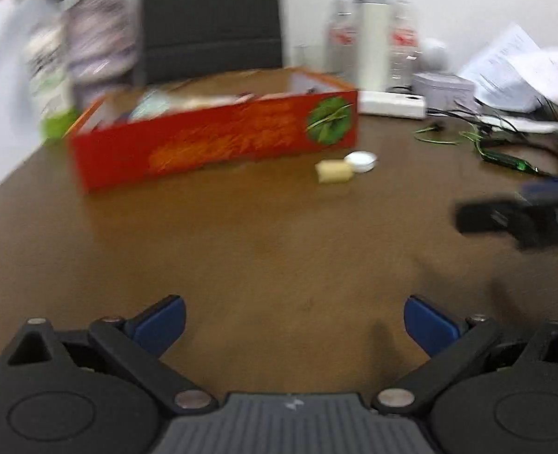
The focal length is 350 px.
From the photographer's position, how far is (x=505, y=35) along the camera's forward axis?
636 millimetres

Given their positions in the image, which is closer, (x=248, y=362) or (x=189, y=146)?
(x=248, y=362)

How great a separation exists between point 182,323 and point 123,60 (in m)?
0.55

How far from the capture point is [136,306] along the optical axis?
201 millimetres

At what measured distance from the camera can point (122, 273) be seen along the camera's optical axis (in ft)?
0.75

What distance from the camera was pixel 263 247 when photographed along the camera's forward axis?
0.806ft

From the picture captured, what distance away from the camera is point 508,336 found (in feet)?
0.26

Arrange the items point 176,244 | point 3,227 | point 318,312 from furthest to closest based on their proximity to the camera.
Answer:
point 3,227 > point 176,244 > point 318,312

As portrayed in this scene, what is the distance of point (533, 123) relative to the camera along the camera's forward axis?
1.509 feet

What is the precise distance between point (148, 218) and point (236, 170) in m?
0.11

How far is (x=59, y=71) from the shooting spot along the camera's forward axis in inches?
19.52

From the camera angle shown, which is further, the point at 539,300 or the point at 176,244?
the point at 176,244

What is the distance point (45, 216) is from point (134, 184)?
0.11 metres

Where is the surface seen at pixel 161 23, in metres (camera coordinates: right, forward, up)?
(-0.201, 0.484, 0.335)

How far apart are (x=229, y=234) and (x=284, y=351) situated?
0.379 feet

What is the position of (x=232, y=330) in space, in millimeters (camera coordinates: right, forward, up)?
(-26, 184, -57)

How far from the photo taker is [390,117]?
0.52m

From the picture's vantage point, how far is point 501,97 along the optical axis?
0.62 meters

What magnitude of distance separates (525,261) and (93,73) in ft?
2.09

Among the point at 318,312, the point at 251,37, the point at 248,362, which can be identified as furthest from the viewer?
the point at 251,37

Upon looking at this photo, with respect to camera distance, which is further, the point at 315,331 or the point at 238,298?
the point at 238,298

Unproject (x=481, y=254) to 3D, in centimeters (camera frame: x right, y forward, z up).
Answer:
(14.6, 22.2, -2.1)

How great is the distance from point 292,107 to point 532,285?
0.28 metres
